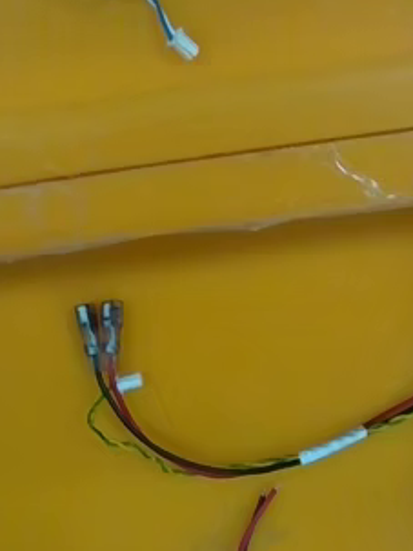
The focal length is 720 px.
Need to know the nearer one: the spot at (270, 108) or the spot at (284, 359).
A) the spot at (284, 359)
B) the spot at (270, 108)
B)
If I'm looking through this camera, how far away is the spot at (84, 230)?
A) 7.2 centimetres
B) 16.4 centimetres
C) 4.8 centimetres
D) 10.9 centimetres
B)
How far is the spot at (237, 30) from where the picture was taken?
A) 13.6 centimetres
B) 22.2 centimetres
B)
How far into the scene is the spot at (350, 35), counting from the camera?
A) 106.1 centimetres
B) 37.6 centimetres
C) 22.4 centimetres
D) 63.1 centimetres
C)
